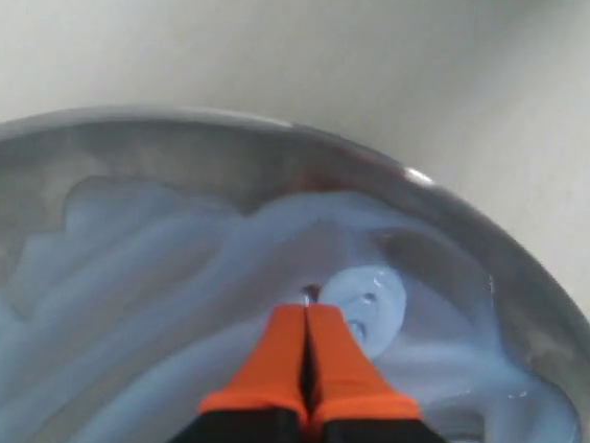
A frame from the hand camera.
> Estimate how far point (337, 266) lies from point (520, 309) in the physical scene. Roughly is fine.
About 0.05 m, straight-line.
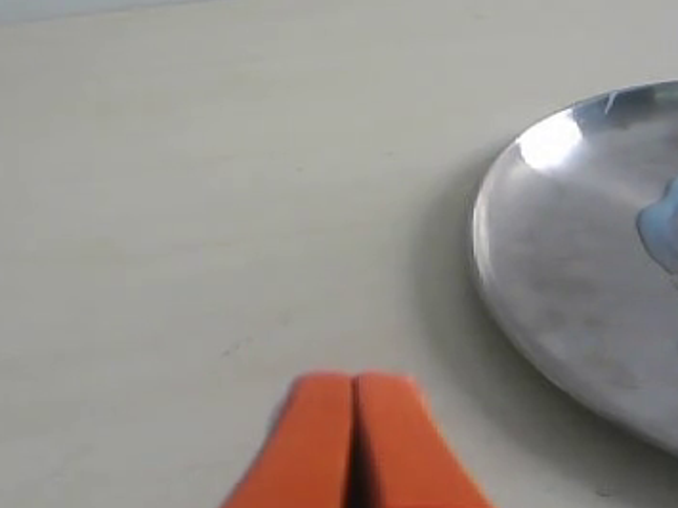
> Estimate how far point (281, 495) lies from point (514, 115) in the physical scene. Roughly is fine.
About 0.43 m, straight-line.
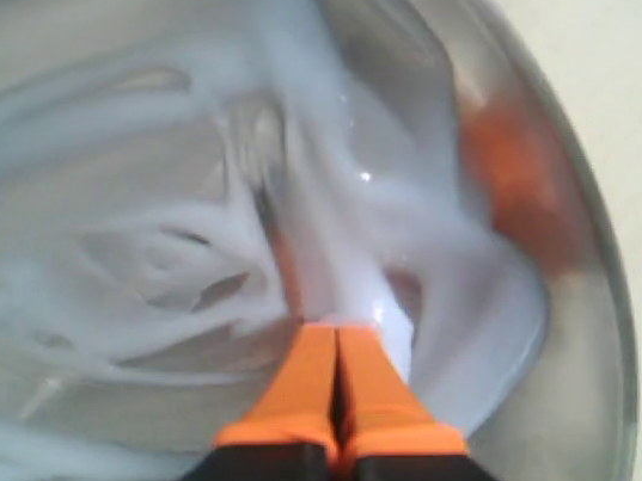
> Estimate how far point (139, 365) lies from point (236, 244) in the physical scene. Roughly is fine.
About 0.03 m, straight-line.
